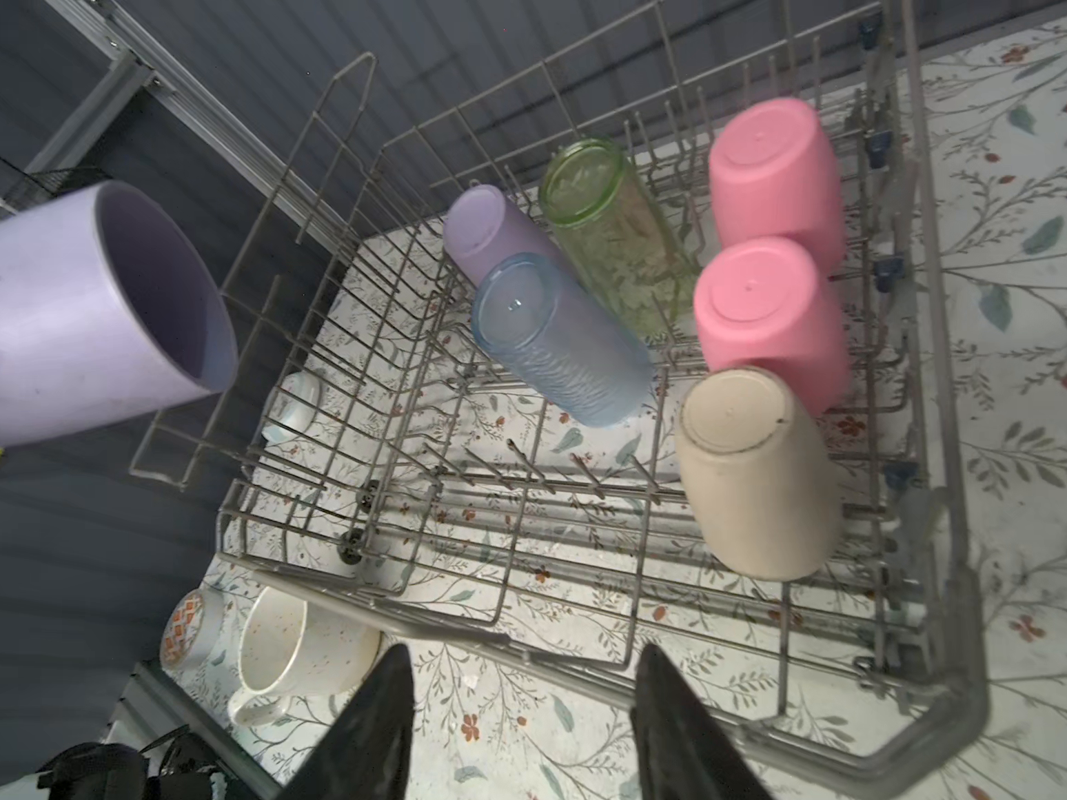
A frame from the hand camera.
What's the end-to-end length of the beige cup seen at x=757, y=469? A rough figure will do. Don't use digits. one hundred seventeen millimetres
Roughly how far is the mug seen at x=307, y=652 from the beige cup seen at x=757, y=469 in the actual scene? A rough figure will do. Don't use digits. three hundred seventy-two millimetres
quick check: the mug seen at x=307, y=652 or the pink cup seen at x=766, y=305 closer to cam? the pink cup
